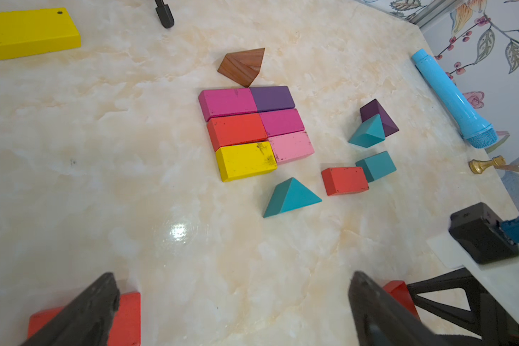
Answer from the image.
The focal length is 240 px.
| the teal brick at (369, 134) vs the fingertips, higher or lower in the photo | higher |
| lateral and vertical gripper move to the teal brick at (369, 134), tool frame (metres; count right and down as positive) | [0.18, 0.04] |
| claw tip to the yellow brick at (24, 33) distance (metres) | 0.24 |
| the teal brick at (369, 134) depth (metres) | 0.32 |
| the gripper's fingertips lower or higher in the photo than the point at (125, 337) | higher |
